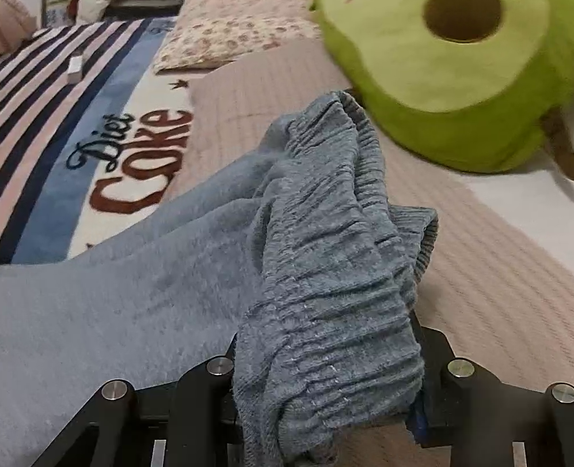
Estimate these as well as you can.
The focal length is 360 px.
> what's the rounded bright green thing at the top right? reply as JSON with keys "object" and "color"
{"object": "rounded soft-looking item, possibly a plush or cushion", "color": "green"}
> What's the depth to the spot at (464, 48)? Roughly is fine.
10 in
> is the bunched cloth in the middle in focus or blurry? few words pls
reasonably sharp, in focus
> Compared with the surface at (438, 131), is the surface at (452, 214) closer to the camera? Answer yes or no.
Yes
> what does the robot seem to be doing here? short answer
picking up or folding grey cloth
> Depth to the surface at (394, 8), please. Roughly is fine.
12 in
